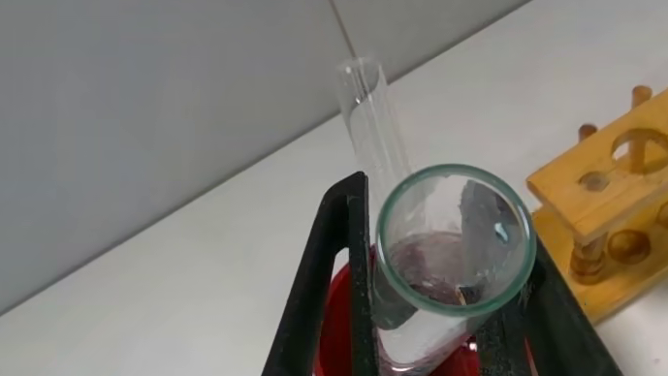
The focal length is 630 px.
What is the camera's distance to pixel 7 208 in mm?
377

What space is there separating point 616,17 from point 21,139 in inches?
14.34

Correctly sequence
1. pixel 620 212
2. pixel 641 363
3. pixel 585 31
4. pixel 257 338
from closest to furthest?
pixel 620 212 → pixel 641 363 → pixel 257 338 → pixel 585 31

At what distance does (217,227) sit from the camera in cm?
40.6

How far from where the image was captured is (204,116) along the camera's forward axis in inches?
15.35

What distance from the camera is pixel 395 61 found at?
422 mm

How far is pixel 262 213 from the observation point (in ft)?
1.31

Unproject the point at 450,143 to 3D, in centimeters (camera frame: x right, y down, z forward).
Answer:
(7.1, -2.7, 38.1)

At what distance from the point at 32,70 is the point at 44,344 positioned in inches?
6.86

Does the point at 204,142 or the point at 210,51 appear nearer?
the point at 210,51

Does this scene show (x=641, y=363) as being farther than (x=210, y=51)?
No

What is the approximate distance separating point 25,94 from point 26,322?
161 millimetres

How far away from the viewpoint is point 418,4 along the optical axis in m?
0.40

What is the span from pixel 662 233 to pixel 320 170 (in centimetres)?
20.5

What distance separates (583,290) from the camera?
284mm

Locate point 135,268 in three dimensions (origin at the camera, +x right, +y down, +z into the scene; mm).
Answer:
(-128, 53, 409)

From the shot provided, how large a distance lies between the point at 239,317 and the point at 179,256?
6.9cm

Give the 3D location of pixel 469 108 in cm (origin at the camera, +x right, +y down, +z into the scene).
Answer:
(8.6, -5.0, 39.3)

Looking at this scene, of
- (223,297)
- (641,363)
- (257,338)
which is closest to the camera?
(641,363)

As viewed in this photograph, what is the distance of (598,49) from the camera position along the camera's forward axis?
38.6 centimetres

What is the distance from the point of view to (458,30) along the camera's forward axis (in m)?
0.43
